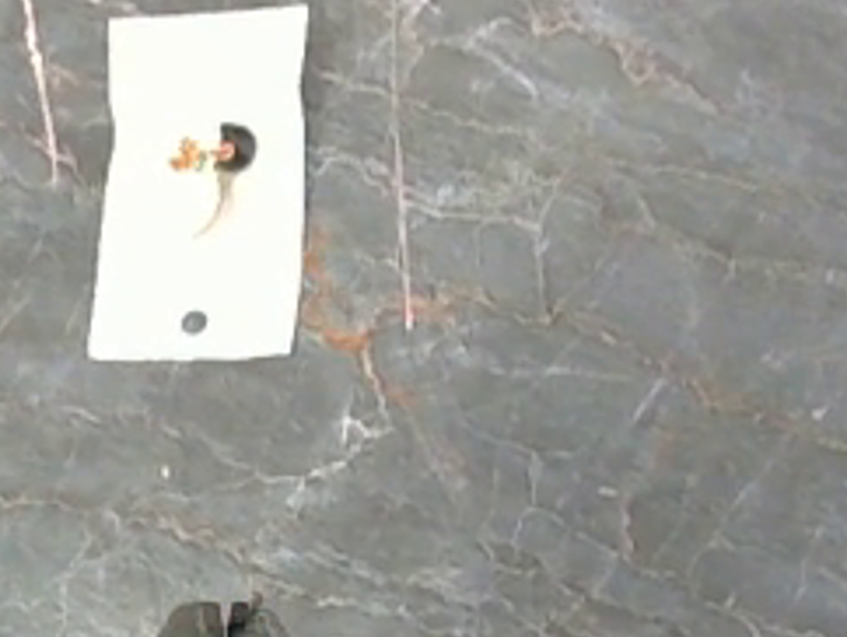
The white card has a depth from the camera of 29.5 cm.
The longest measurement of the white card is around 7.7 cm.
To grasp the white card, the gripper must open about 4.3 cm.
